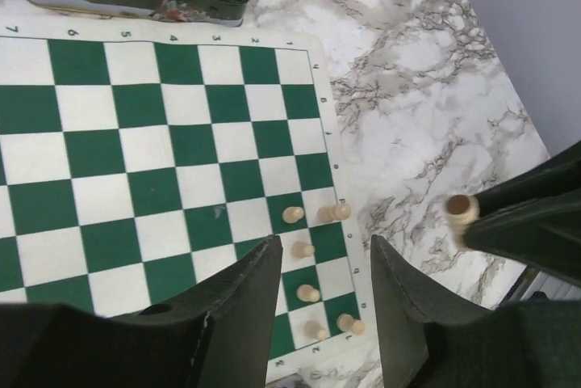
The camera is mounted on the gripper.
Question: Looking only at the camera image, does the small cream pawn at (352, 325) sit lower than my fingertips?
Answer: yes

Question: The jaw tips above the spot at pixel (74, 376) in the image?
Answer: yes

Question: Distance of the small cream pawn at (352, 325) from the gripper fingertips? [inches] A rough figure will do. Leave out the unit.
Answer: 9

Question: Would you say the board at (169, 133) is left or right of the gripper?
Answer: left

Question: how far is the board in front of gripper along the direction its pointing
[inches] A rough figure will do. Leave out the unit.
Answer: 6

